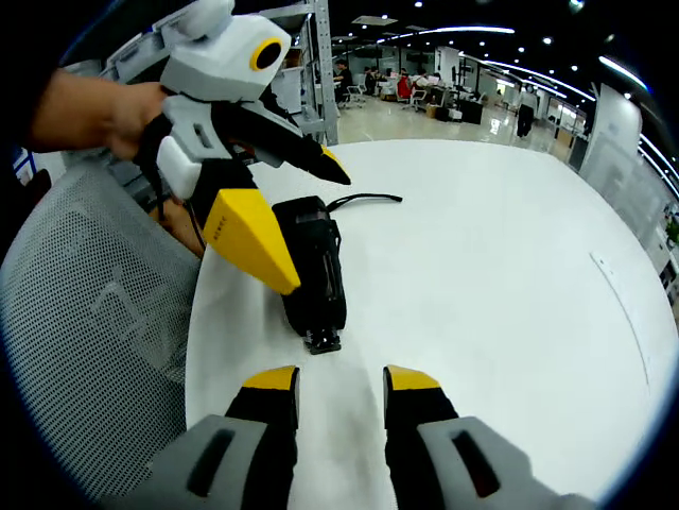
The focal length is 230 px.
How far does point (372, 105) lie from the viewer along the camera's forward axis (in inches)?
156.04

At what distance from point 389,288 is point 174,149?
18.9 cm

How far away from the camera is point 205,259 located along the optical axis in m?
0.243

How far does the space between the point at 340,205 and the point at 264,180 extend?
174 mm

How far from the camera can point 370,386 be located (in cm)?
14.4

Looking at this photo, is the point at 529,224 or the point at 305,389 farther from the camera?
the point at 529,224

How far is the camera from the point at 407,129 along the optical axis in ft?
9.423

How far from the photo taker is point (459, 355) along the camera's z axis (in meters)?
0.151

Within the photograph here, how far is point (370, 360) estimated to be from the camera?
0.517 ft

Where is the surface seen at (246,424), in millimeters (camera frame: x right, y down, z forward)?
(-32, 54, 55)

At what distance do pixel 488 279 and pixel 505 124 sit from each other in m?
5.467

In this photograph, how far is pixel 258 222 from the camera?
0.079m

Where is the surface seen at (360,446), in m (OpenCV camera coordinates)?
(0.012, 0.125, 0.114)

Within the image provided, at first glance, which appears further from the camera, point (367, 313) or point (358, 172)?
point (358, 172)

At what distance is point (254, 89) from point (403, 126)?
3568 mm

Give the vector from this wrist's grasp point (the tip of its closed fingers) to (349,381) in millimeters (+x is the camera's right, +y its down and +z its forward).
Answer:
(1, 25, 22)

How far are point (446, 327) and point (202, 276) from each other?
0.259m

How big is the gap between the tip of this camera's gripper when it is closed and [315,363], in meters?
0.044

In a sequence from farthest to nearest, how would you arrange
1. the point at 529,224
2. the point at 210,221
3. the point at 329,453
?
the point at 529,224
the point at 329,453
the point at 210,221

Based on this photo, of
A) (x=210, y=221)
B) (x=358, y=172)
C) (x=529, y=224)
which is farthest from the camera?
(x=358, y=172)

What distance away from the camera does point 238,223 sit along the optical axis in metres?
0.074

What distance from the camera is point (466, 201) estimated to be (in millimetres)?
288

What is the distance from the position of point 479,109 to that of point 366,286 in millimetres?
5028

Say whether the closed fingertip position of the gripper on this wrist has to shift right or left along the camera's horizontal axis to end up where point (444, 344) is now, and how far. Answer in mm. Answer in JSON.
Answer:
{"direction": "right", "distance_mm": 77}

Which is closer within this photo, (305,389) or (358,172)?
(305,389)

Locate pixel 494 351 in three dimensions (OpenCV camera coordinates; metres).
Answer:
(0.128, 0.075, 0.147)

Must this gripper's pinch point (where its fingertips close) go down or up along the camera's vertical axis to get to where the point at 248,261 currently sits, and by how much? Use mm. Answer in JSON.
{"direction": "up", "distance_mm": 62}
